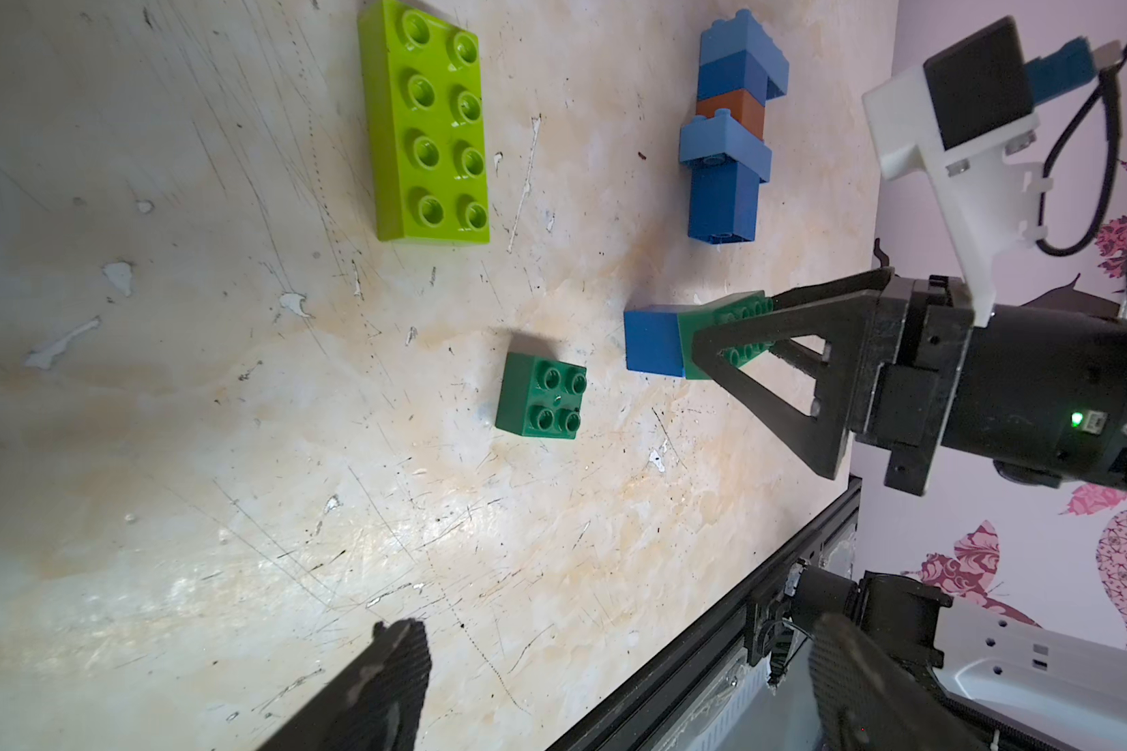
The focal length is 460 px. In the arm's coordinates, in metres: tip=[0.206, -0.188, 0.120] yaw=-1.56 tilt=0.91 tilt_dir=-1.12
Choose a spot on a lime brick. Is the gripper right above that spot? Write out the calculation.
Lime brick: at (420, 54)
Going straight down, the gripper lands at: (388, 509)
Error right in the image ≈ 0.007 m
Error up in the image ≈ 0.138 m
Image right, in the arm's axes = (cos(yaw), sin(yaw)) = (cos(-1.56), sin(-1.56)) = (0.011, -1.000)
Image up, in the arm's axes = (-sin(yaw), cos(yaw)) = (1.000, 0.011)
Move = error right * image right + error up * image up = 0.007 * (0.011, -1.000) + 0.138 * (1.000, 0.011) = (0.138, -0.005) m
Goal = tip + move = (0.206, -0.188) + (0.138, -0.005) = (0.344, -0.193) m
Length of the move = sqrt(0.138^2 + (-0.005)^2) = 0.138 m
Lined up (within 0.02 m)? 0.138 >= 0.02, so no
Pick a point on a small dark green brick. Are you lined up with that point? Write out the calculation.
Small dark green brick: at (543, 384)
Going straight down, the gripper lands at: (388, 509)
Error right in the image ≈ 0.054 m
Error up in the image ≈ 0.039 m
Image right, in the arm's axes = (cos(yaw), sin(yaw)) = (cos(-1.56), sin(-1.56)) = (0.011, -1.000)
Image up, in the arm's axes = (-sin(yaw), cos(yaw)) = (1.000, 0.011)
Move = error right * image right + error up * image up = 0.054 * (0.011, -1.000) + 0.039 * (1.000, 0.011) = (0.040, -0.054) m
Goal = tip + move = (0.206, -0.188) + (0.040, -0.054) = (0.246, -0.242) m
Length of the move = sqrt(0.040^2 + (-0.054)^2) = 0.067 m
Lined up (within 0.02 m)? 0.067 >= 0.02, so no
